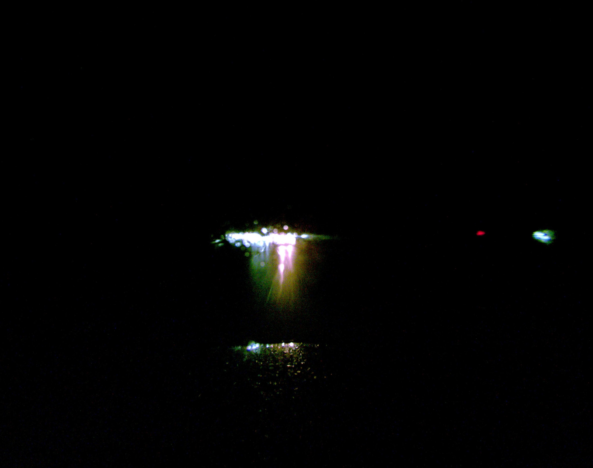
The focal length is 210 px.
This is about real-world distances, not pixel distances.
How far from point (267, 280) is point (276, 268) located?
2.45 m

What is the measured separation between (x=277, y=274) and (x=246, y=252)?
1231cm

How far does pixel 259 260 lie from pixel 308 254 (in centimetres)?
389

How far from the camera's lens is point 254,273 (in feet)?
30.5

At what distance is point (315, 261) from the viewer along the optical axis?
12.1 metres

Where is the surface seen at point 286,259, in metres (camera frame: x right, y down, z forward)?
(-0.77, 1.55, 13.91)

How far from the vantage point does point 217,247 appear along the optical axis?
21645 mm

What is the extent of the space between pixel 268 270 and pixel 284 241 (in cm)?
2139

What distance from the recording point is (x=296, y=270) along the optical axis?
9.67 m

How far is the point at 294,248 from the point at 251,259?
27.1ft

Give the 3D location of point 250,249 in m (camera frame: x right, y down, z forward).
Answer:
(-5.49, 1.52, 24.02)

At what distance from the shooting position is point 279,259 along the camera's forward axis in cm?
1402

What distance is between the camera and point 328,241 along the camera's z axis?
3338 cm

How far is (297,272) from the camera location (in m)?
9.00

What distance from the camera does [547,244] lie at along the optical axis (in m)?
17.1

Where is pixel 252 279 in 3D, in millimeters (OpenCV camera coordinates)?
(-1730, 1678, 8040)

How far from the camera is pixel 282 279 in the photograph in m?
7.76
